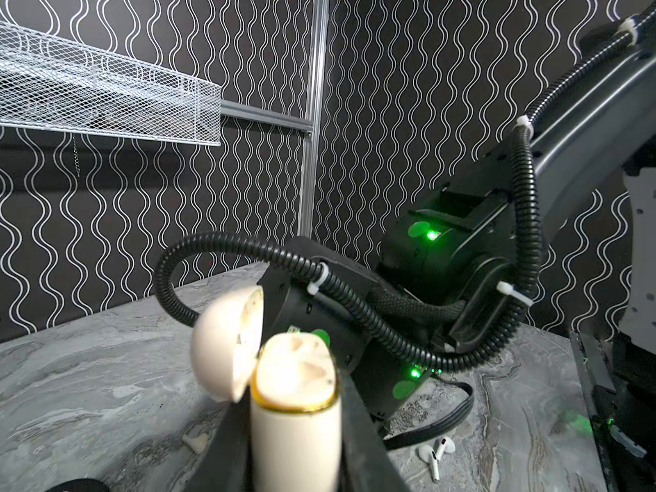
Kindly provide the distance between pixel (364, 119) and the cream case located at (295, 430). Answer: 889 millimetres.
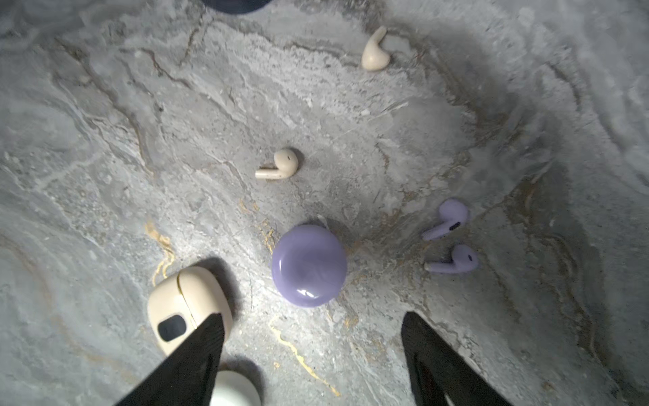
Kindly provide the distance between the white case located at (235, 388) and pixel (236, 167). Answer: 137 millimetres.
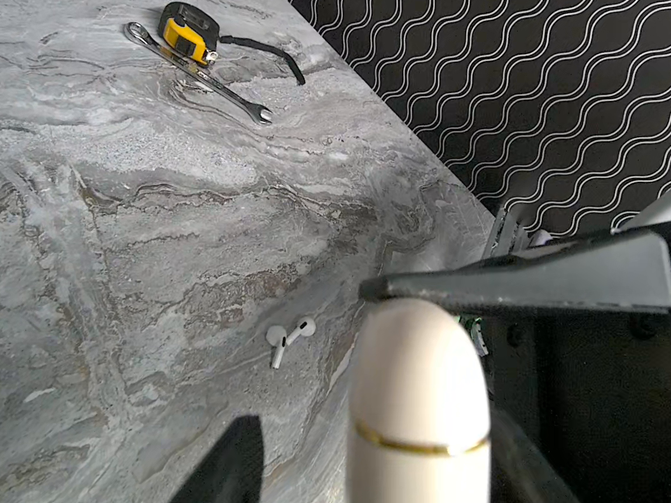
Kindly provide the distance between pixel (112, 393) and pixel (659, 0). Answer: 703 millimetres.
